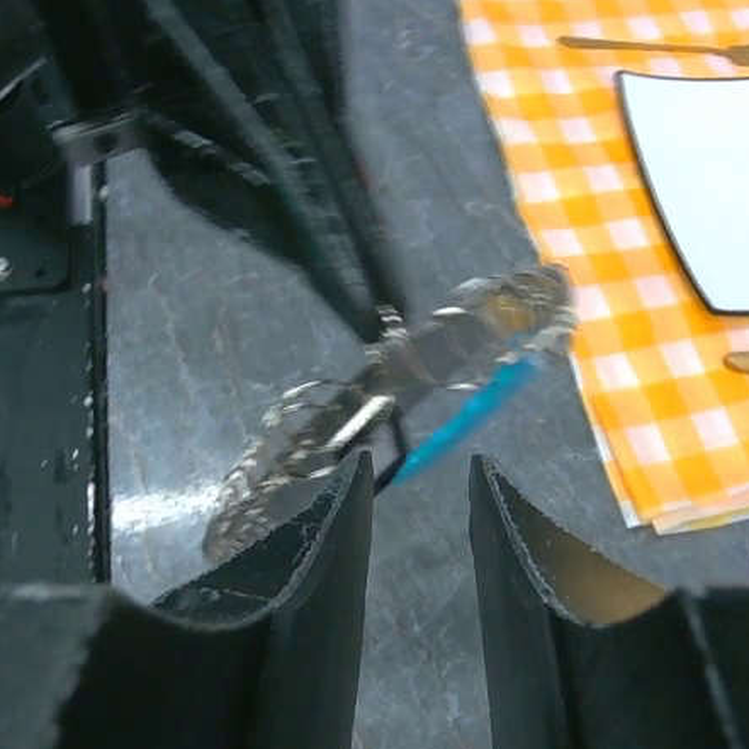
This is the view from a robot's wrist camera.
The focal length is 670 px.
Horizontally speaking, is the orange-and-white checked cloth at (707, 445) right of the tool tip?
yes

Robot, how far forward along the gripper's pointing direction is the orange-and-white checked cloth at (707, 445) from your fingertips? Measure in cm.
15.6

